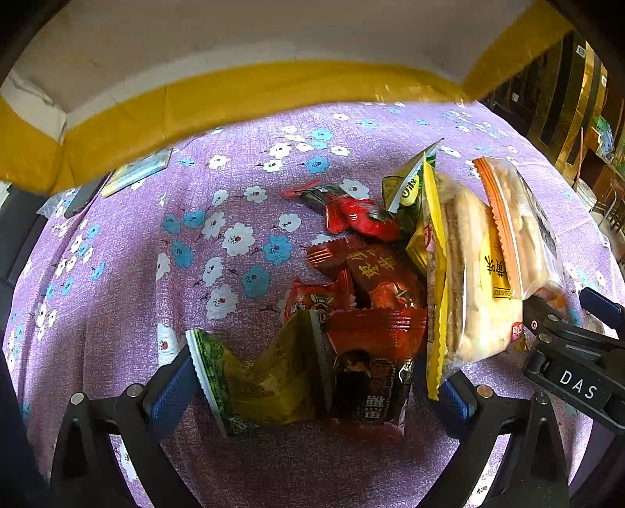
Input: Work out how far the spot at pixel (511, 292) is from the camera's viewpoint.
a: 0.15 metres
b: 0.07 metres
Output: b
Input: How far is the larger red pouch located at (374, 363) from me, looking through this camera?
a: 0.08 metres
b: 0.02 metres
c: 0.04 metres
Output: a
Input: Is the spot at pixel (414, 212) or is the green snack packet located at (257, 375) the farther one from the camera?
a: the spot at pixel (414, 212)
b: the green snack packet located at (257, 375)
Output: a
